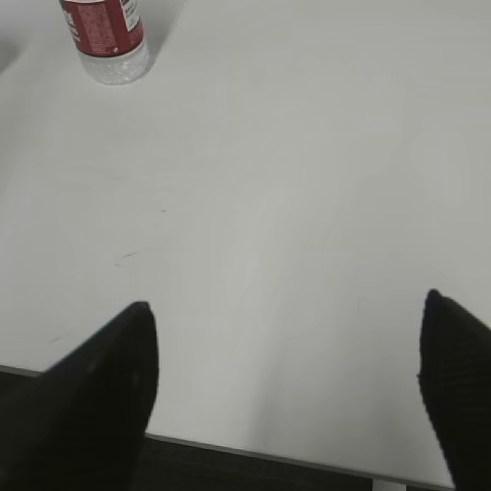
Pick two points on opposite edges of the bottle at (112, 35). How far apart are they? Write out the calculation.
Physical span ≈ 6.2 cm
Endpoints: (76, 46), (142, 27)
Span in pixels = √((142 − 76)² + (46 − 27)²) = 69 px
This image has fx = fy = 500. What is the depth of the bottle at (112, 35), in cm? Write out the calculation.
Depth = focal length × physical span ÷ span in pixels = 500 × 6.2 ÷ 69 = 44.9 cm
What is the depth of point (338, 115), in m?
0.48
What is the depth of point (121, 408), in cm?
9.6
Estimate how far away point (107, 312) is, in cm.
35.7
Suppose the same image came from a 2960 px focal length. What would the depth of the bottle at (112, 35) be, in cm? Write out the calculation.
Depth = focal length × physical span ÷ span in pixels = 2960 × 6.2 ÷ 69 = 266.0 cm
